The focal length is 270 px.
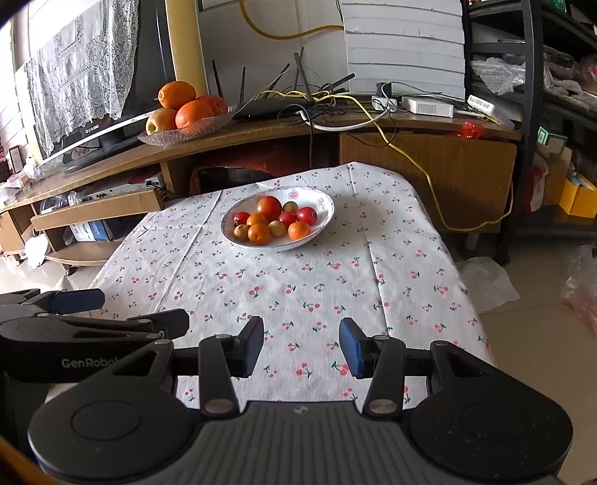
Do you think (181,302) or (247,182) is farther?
(247,182)

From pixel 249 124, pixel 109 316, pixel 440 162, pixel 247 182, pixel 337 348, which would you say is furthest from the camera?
pixel 247 182

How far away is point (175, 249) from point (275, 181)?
25.5 centimetres

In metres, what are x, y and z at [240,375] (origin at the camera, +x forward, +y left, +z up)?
(0.095, 0.022, -0.043)

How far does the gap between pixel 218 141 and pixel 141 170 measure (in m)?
0.293

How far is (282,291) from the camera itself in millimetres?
345

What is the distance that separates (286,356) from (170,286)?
214 mm

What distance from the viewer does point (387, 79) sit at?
0.701m

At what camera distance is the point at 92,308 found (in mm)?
195

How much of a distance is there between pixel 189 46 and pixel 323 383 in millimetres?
824

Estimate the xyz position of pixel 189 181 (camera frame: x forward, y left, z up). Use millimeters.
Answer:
(662, 287, 202)

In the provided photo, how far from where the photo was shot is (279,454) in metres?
0.043

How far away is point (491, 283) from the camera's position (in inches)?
24.87

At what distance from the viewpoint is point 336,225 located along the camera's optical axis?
1.450 ft

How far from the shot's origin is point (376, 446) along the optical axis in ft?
0.144

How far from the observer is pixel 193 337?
303 millimetres

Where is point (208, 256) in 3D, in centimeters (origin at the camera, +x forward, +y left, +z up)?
(42.4, 14.5, 0.3)

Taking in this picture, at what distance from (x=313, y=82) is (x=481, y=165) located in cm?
57.9

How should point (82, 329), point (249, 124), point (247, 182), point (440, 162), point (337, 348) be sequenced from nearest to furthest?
point (82, 329) → point (337, 348) → point (440, 162) → point (249, 124) → point (247, 182)

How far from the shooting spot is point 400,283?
12.78 inches

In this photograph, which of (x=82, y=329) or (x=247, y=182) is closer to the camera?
(x=82, y=329)

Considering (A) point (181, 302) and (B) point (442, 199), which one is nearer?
(A) point (181, 302)

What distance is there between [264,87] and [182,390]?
0.875 metres
